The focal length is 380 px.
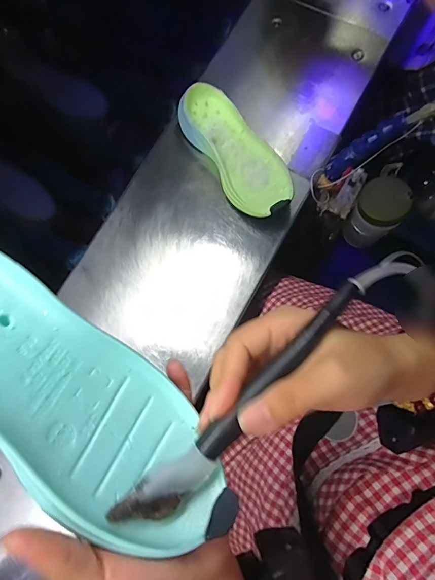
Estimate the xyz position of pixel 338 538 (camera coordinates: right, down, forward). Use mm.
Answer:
(102, 210, 322)

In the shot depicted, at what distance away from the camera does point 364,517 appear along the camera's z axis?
31.2 cm

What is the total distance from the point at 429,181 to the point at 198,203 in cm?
79.1

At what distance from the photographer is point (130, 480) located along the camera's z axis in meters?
0.203

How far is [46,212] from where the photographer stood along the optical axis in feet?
1.976

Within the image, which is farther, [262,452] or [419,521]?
[262,452]

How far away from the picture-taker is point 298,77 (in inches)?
23.85

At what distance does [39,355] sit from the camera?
204 millimetres

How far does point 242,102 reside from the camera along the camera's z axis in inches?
23.77

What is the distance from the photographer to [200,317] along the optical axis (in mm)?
515

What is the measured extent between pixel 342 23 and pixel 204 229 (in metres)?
0.432

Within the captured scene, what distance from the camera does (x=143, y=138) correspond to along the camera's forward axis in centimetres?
64.0

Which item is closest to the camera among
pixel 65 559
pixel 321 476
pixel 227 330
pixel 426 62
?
pixel 65 559

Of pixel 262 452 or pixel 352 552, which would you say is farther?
pixel 262 452

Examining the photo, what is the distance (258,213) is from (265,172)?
0.227ft

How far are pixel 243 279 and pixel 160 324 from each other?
12.8 centimetres

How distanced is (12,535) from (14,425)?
0.150ft

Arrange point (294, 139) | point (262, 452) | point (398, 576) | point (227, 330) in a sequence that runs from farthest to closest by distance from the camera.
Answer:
point (294, 139) > point (227, 330) > point (262, 452) > point (398, 576)

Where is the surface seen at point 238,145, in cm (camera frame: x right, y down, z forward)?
(3.1, -21.0, 55.3)

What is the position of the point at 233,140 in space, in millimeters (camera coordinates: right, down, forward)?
(24, -218, 555)

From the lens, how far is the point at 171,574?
190 millimetres

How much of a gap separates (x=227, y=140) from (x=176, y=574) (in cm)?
50.9
